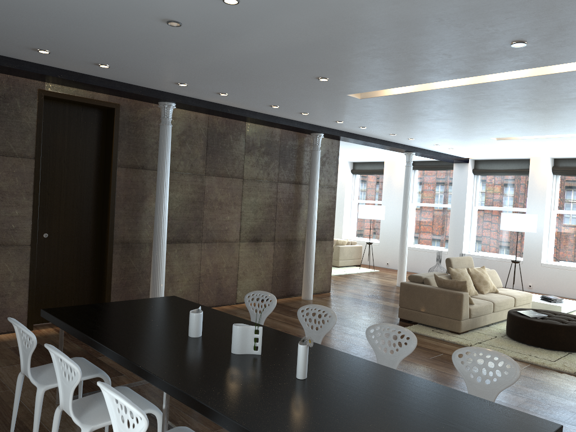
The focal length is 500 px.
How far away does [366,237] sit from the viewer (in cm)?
1480

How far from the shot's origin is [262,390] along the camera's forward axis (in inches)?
99.2

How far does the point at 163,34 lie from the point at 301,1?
1.39m

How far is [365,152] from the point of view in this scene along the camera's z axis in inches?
481

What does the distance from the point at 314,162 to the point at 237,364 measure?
606 cm

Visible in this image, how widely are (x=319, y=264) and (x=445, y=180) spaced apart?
547cm

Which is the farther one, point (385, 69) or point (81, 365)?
point (385, 69)

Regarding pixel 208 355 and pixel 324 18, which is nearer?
pixel 208 355

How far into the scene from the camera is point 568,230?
10.9m

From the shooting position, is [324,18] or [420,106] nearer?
[324,18]

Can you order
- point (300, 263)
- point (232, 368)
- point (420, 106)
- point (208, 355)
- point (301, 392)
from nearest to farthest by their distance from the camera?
1. point (301, 392)
2. point (232, 368)
3. point (208, 355)
4. point (420, 106)
5. point (300, 263)

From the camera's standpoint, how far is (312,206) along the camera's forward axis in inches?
341

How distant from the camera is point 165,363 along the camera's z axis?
2.84 metres

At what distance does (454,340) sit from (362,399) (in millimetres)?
4469

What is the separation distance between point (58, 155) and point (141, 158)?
101 cm

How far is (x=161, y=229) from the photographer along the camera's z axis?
661 centimetres

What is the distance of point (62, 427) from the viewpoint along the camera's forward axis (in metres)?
3.52

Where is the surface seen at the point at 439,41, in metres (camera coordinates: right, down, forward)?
(1.18, -1.35, 3.87)

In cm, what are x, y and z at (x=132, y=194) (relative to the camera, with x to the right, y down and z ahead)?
(-206, -28, 661)

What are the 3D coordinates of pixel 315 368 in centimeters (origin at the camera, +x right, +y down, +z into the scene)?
(16, 89, 290)

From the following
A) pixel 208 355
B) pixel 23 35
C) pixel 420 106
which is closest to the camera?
pixel 208 355

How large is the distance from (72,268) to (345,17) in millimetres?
4732

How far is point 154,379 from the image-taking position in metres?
2.64
